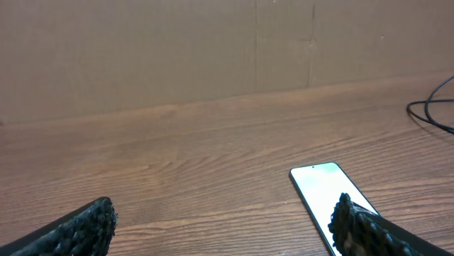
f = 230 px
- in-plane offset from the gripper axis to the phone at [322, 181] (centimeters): right 13.2, then down 13.5
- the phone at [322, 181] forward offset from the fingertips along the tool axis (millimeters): 184
